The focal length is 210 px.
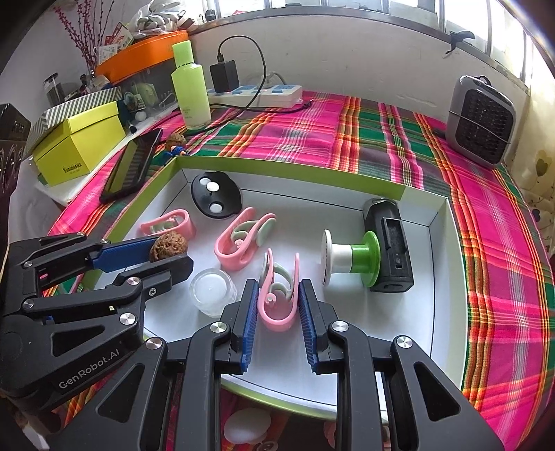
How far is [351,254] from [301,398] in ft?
0.284

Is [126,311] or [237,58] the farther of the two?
[237,58]

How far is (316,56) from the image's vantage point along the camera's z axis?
1.209ft

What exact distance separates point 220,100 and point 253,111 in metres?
0.108

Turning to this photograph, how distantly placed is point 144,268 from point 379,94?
55.1cm

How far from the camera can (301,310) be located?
0.345ft

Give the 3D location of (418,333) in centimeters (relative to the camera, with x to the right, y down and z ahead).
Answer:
(9.0, 6.3, 10.1)

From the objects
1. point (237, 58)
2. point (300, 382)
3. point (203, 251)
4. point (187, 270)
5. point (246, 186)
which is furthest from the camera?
point (237, 58)

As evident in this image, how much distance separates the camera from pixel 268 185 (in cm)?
17.6

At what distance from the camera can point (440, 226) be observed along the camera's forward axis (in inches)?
4.94

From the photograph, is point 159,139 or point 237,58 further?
point 237,58

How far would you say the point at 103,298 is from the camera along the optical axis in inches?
2.72

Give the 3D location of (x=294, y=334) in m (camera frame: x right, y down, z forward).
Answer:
(0.011, 0.059, 0.114)

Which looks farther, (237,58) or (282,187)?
(237,58)

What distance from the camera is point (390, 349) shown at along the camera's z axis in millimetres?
65

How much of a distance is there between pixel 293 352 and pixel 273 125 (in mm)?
266

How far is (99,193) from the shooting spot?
23.5 cm

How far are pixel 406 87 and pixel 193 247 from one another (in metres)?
0.540

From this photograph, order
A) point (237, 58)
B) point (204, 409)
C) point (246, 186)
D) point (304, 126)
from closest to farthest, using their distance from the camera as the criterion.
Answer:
point (204, 409), point (246, 186), point (304, 126), point (237, 58)

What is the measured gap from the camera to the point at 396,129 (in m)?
0.262

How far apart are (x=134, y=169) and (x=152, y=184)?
4.54 inches

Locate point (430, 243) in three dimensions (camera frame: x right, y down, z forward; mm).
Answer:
(123, 9, 138)

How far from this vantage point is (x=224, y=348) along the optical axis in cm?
7.1
